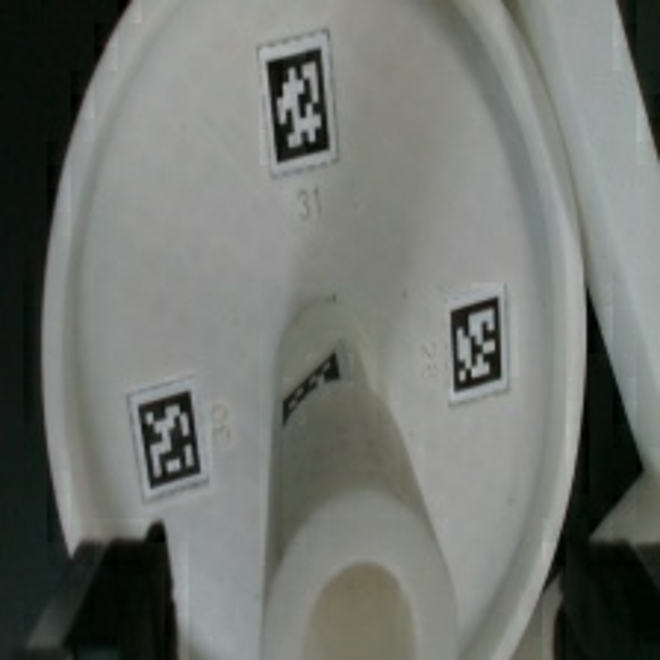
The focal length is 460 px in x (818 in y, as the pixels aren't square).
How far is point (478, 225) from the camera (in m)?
0.179
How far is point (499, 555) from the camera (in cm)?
20.2
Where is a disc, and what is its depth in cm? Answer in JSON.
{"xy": [384, 207], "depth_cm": 17.5}
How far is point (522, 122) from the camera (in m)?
0.169
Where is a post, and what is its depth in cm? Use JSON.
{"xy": [355, 561], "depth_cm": 9.2}
